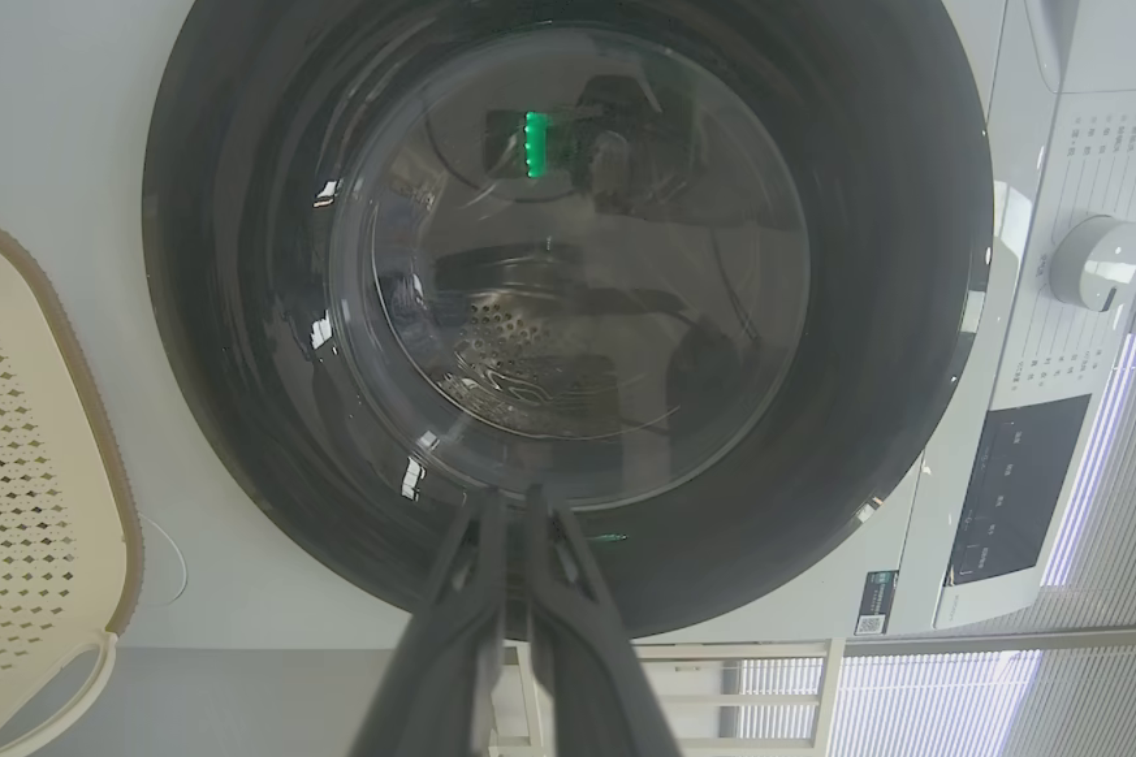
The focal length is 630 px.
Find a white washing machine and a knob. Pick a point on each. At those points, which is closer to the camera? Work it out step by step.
White washing machine: pixel (3, 34), depth ≈ 34.9 cm
Knob: pixel (1101, 258), depth ≈ 40.0 cm
Depths: 34.9 < 40.0
Closer to the camera: white washing machine
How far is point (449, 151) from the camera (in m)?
0.372
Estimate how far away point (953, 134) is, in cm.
32.2
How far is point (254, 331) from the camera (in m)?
0.390
